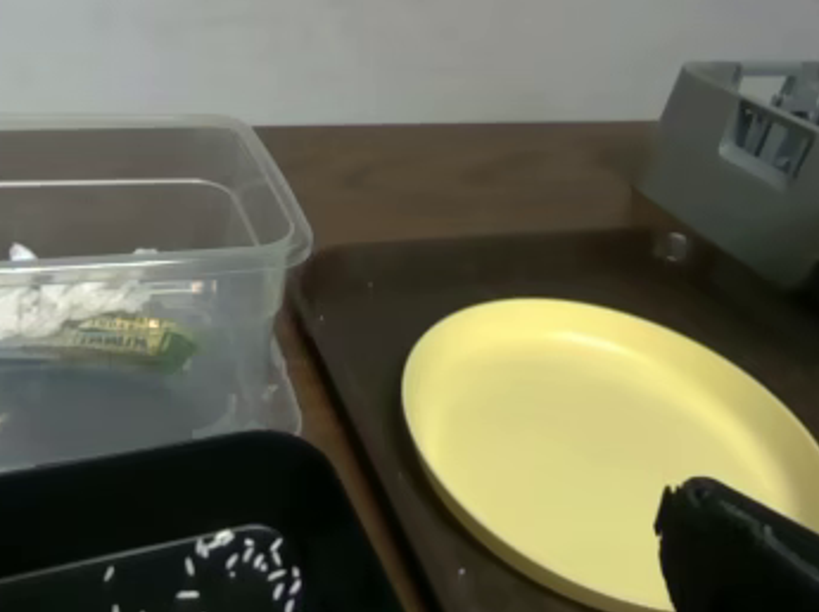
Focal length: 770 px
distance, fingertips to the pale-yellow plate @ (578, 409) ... 0.304 m.
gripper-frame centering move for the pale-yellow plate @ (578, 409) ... 0.127 m right / 0.157 m down.
